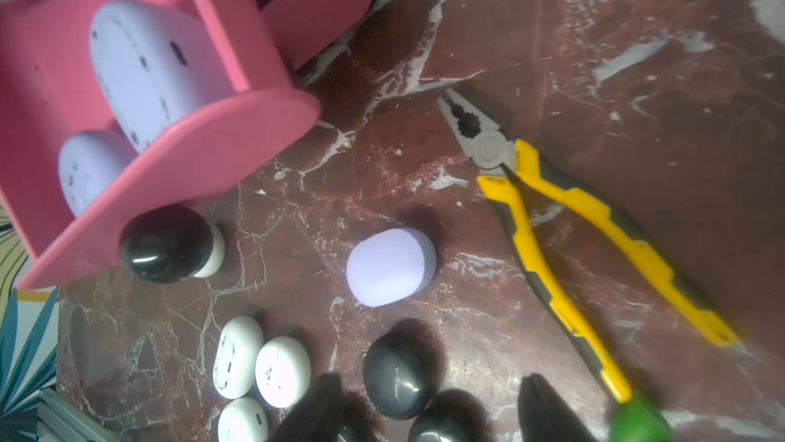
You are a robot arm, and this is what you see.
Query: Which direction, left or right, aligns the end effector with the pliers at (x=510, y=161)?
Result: Right.
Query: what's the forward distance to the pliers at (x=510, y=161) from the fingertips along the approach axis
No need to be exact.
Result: Roughly 0.10 metres.
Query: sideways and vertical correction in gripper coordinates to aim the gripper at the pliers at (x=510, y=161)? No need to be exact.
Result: Right: 0.04 metres, up: 0.04 metres.
